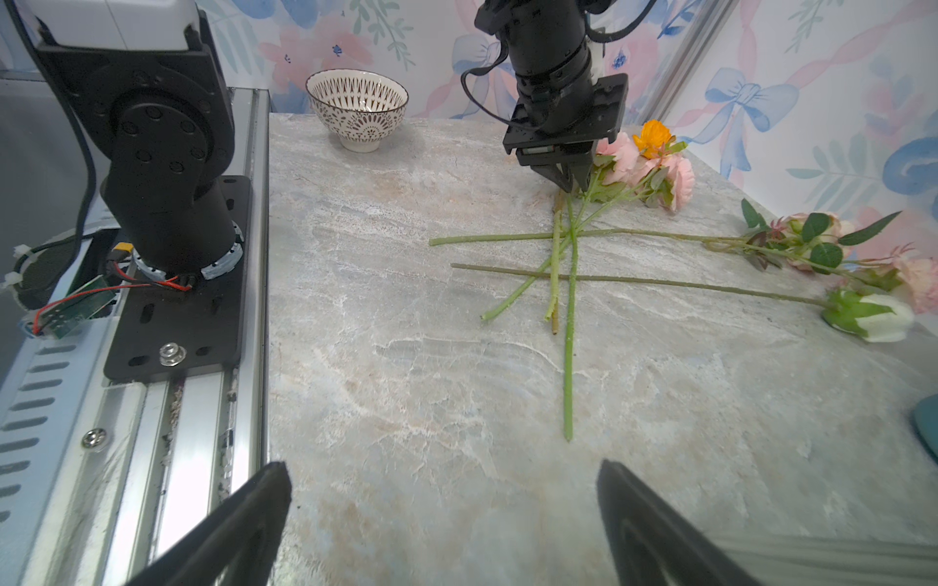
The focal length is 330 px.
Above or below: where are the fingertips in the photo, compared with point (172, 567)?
above
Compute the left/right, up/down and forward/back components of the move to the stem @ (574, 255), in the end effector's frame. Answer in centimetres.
13.9 centimetres right; 3.4 centimetres down; 25.7 centimetres forward
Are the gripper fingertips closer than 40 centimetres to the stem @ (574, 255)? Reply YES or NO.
YES
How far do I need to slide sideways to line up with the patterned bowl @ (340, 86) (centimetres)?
12.3 centimetres left
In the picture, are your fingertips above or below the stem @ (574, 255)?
below
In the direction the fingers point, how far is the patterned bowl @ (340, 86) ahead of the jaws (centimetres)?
41.4 centimetres
